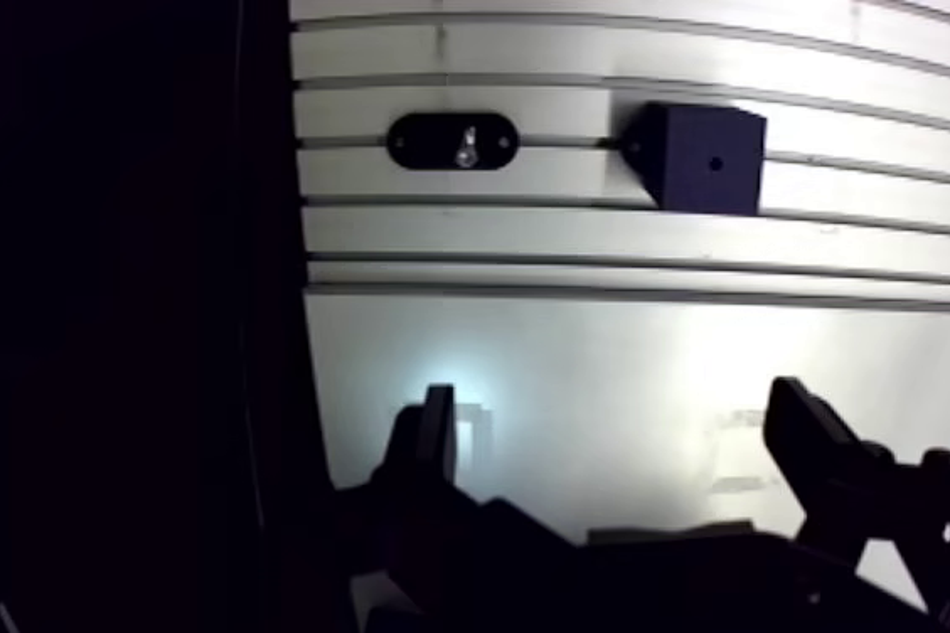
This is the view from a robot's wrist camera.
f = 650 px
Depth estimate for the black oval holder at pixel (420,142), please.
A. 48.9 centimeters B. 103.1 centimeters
A
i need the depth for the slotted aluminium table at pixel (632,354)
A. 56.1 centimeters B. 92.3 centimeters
A
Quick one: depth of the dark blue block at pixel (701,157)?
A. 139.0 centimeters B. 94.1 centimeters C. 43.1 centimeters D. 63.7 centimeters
C
